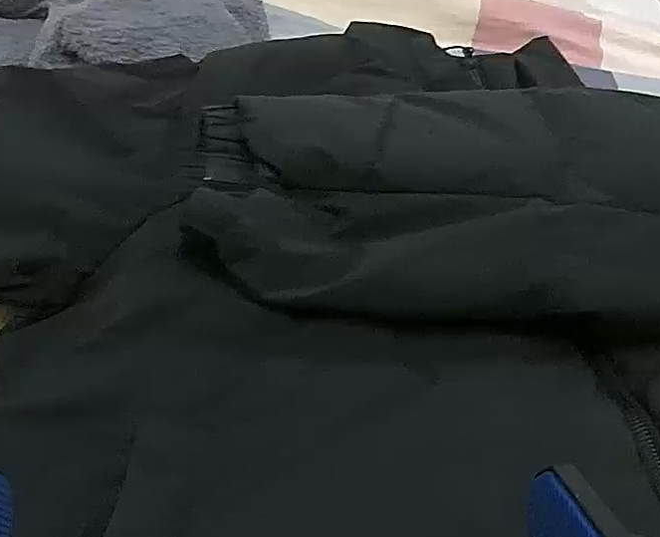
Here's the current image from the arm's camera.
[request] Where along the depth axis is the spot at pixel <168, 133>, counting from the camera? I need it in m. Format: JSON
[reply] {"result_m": 0.347}
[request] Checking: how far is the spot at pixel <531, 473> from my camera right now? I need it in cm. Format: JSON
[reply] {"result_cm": 18.6}
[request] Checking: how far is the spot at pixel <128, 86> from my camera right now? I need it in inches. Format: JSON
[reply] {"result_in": 14.1}
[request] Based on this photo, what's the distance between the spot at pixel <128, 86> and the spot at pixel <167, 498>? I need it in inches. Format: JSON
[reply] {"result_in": 10.6}
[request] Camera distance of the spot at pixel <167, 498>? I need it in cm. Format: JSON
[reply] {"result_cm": 17.9}
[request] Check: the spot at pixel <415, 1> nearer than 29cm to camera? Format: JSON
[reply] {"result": false}
